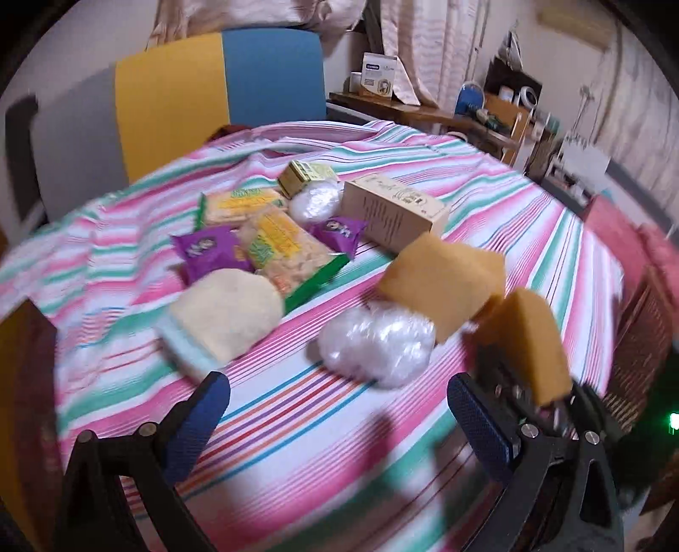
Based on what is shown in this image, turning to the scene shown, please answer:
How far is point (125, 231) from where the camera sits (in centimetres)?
24.2

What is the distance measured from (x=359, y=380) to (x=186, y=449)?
11.4 cm

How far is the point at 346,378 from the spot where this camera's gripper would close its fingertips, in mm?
34

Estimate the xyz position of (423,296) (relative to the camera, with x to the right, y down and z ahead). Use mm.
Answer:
(56, 1, 164)

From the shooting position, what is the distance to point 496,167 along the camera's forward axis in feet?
1.707

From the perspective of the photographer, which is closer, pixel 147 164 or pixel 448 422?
pixel 448 422

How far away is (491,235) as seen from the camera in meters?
0.287

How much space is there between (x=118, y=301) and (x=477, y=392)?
0.275m

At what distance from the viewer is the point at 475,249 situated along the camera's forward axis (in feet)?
0.693

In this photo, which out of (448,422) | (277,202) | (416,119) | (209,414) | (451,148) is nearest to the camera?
(209,414)

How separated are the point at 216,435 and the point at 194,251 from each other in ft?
0.434

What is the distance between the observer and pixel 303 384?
152 millimetres

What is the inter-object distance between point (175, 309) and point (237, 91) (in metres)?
0.860

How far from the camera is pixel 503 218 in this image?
0.331 meters

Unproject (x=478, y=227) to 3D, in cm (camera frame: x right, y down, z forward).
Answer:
(17.9, -8.6, 29.2)

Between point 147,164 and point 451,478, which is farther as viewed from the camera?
point 147,164

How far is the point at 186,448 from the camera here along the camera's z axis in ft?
0.209

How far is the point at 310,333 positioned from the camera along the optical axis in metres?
0.178

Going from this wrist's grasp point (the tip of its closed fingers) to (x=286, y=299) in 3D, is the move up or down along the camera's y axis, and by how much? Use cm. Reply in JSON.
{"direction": "up", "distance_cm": 3.2}

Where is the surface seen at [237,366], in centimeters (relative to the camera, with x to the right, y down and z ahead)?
(-6.5, 4.6, 15.4)

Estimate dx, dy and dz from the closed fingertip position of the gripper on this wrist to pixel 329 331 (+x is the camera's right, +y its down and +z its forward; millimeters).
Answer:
(-5, -13, 23)

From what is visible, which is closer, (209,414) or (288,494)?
(209,414)

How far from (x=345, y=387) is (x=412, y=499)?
83 millimetres

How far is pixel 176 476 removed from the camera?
2.11 inches

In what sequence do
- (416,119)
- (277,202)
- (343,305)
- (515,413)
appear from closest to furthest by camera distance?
(515,413) < (343,305) < (277,202) < (416,119)

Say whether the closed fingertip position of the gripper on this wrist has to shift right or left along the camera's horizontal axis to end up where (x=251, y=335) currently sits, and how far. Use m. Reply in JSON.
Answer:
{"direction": "left", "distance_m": 0.051}

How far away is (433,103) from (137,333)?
5.013ft
